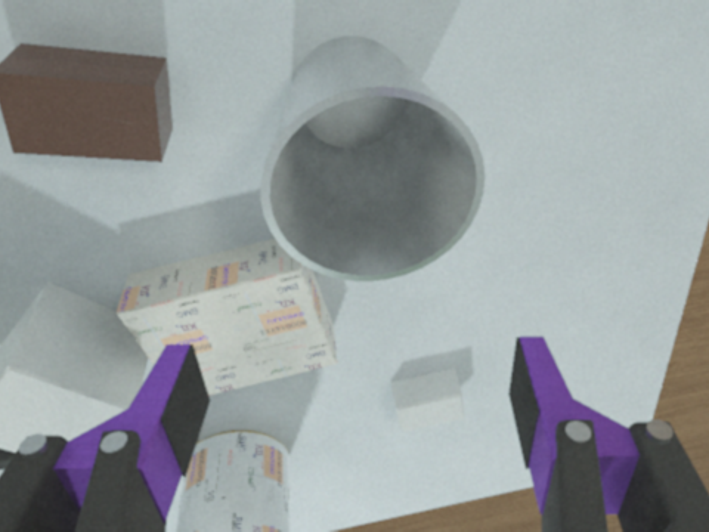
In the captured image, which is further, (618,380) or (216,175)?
(618,380)

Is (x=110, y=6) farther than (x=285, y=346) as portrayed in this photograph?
No

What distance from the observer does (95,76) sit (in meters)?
0.223

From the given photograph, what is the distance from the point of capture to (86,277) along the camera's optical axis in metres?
0.314

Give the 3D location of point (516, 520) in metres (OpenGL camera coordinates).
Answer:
(0.669, -1.054, -2.318)

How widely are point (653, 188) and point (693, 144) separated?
0.031 meters

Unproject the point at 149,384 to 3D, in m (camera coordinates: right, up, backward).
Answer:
(-0.043, -0.025, -0.124)

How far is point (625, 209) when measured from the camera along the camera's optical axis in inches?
12.67

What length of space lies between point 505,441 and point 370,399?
0.442ft

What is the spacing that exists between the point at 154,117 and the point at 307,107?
0.083 metres

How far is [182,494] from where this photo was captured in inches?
15.36

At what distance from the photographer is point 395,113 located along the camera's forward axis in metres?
0.267

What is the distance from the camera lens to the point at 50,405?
28.6 cm

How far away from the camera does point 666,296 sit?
0.373m

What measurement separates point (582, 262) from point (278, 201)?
21.9 centimetres

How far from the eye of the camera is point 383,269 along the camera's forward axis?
222mm

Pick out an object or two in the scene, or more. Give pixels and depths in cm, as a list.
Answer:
- cup [368,166]: 26.6 cm
- box [234,315]: 30.0 cm
- block [84,102]: 22.4 cm
- can [237,485]: 37.4 cm
